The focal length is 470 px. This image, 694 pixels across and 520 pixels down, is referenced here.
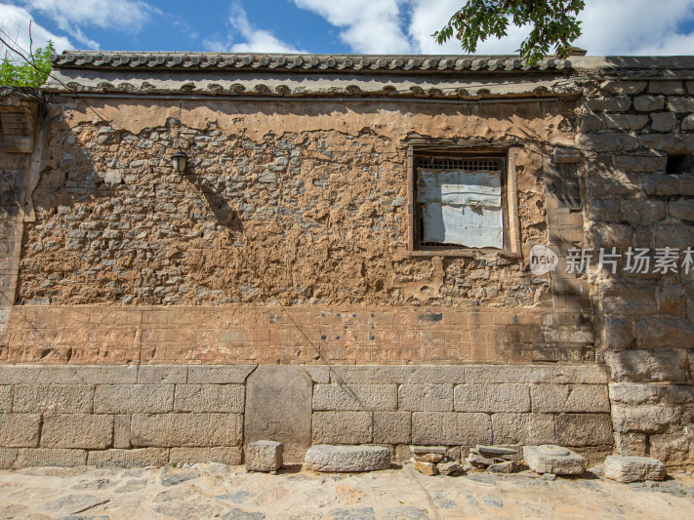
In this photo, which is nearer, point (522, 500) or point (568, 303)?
point (522, 500)

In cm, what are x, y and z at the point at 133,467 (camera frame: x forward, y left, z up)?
(486, 218, -212)

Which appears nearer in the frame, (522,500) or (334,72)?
(522,500)

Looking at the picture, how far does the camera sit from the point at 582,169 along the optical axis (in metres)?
5.37

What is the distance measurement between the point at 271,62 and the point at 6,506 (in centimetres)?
503

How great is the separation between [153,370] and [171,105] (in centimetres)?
299

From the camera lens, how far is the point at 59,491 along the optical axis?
432cm

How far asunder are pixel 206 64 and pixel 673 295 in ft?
19.0

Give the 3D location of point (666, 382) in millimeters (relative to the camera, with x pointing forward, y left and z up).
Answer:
(4841, -3305, -1273)

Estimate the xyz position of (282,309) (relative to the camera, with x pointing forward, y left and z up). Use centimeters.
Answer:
(513, 70, -54)

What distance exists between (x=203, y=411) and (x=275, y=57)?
417 cm

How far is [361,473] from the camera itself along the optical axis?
14.9 feet

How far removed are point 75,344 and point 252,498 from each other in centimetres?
258

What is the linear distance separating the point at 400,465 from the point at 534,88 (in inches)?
175

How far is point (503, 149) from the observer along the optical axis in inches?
216

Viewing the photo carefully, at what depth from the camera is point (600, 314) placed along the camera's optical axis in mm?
5031

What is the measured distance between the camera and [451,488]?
4257mm

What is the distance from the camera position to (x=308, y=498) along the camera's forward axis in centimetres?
405

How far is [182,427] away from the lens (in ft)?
16.1

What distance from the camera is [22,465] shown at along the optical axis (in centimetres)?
488
